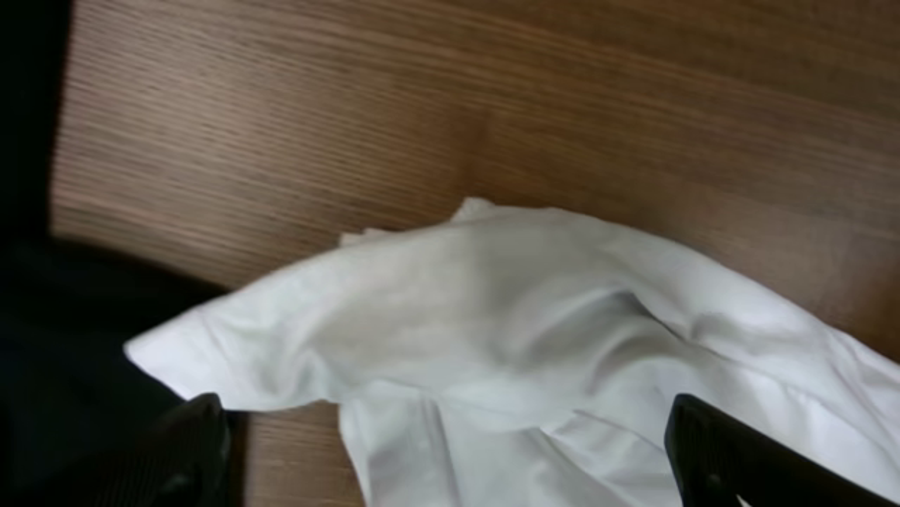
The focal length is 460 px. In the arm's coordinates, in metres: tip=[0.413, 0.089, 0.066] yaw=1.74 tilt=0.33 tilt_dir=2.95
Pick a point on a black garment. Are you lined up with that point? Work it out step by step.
Black garment: pixel (86, 297)
Going straight down, the gripper lands at: (425, 321)
Error right in the picture ≈ -0.105 m
Error up in the picture ≈ 0.013 m
Picture right, in the arm's axes = (cos(yaw), sin(yaw)) = (cos(1.74), sin(1.74)) = (-0.168, 0.986)
Picture up, in the arm's axes = (-sin(yaw), cos(yaw)) = (-0.986, -0.168)
Move = error right × picture right + error up × picture up = -0.105 × (-0.168, 0.986) + 0.013 × (-0.986, -0.168) = (0.005, -0.106) m
Target = tip + move = (0.413, 0.089) + (0.005, -0.106) = (0.418, -0.017) m
Length of the move = √(0.005² + (-0.106)²) = 0.106 m
Lined up (within 0.02 m)? 0.106 ≥ 0.02, so no
